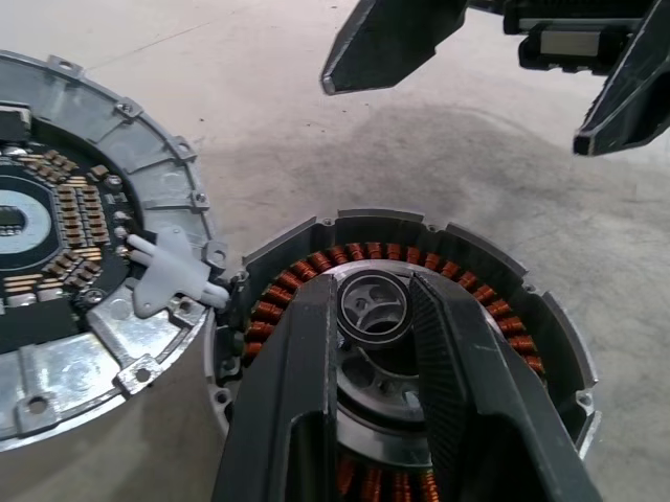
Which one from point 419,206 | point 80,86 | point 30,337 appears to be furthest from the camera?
point 419,206

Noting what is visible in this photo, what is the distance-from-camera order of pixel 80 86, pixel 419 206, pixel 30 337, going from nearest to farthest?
pixel 30 337 → pixel 80 86 → pixel 419 206

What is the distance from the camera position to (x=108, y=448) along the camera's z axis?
0.100 metres

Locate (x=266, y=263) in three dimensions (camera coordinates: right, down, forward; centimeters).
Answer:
(-1.9, 0.2, 11.5)

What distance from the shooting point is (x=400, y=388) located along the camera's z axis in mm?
97

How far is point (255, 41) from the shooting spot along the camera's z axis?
0.274 metres

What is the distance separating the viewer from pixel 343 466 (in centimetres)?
8.9

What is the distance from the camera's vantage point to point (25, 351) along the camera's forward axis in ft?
0.249

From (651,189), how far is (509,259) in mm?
151

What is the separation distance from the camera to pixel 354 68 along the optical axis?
12.1cm

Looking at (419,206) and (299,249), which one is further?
(419,206)

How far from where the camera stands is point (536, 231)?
17.7 centimetres

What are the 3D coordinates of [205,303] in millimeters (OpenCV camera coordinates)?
(-30, 11, 96)

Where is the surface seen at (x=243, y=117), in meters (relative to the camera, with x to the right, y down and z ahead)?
(-0.046, -0.070, 0.209)

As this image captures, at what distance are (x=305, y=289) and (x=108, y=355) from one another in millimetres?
42

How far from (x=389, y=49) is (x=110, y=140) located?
83 millimetres

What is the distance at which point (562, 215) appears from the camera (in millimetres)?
188

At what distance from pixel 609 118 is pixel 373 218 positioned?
0.205ft

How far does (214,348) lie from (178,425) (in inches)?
1.08

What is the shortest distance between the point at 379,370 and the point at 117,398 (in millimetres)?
54

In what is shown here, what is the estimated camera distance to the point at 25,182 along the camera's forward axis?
92 millimetres

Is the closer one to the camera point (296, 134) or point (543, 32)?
point (543, 32)

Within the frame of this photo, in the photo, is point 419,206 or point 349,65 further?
point 419,206
